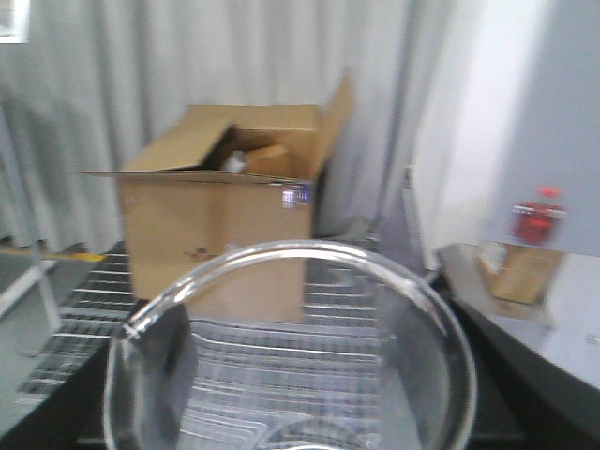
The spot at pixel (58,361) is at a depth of 52.5 in.
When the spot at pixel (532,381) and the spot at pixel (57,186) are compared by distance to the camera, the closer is the spot at pixel (532,381).
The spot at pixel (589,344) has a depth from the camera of 41.5 in.
